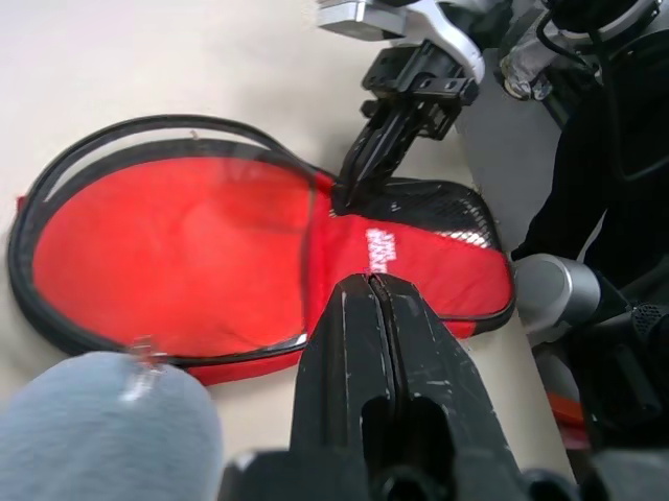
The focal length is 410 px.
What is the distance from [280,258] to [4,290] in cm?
14.4

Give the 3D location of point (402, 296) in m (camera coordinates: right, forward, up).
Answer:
(0.013, 0.079, -0.008)

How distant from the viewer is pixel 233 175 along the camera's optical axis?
0.280 m

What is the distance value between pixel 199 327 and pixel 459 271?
0.536ft

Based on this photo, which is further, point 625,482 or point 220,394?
point 220,394

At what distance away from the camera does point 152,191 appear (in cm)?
25.7

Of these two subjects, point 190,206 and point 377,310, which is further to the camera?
point 190,206

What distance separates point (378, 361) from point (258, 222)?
208 mm

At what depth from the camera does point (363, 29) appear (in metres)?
0.237

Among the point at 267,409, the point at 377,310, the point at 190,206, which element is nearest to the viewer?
the point at 377,310

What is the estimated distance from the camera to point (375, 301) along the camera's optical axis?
3.06 inches

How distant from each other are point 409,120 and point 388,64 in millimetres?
40

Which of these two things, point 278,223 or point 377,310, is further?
point 278,223

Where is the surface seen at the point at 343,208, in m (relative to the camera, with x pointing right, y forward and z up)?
(0.006, 0.279, 0.030)

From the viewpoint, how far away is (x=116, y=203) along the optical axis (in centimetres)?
24.5

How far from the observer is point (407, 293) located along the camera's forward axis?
80mm

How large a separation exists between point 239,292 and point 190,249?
41mm

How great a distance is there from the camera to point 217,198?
10.49 inches

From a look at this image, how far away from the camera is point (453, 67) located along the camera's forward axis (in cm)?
23.9

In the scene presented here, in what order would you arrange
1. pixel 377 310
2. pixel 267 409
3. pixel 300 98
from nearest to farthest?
pixel 377 310, pixel 267 409, pixel 300 98

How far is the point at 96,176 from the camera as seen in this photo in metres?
0.253

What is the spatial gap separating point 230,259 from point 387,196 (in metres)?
0.118

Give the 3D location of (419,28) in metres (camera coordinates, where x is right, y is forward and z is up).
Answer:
(0.049, 0.233, 0.129)
